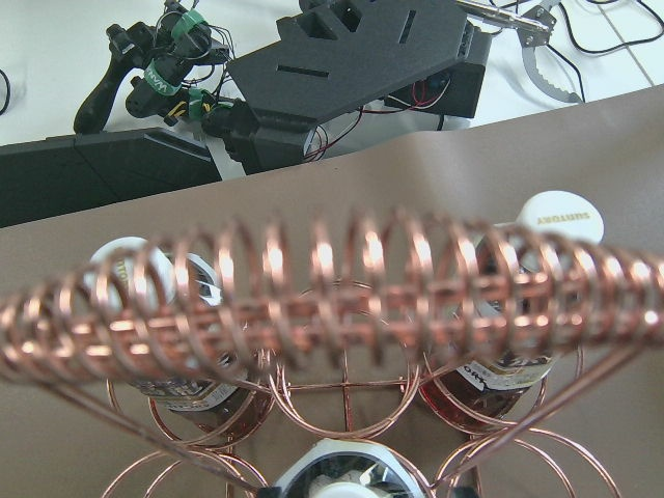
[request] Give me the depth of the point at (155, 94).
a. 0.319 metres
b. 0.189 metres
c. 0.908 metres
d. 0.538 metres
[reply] d
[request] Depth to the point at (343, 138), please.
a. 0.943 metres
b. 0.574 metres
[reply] b
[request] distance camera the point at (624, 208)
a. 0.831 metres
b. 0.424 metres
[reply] b
